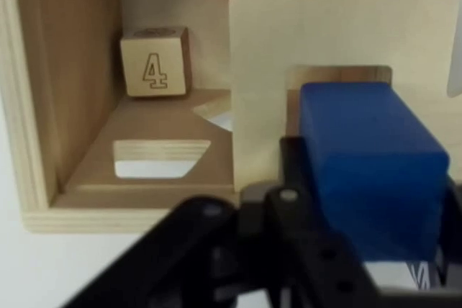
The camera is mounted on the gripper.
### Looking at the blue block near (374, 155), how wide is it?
1.3 in

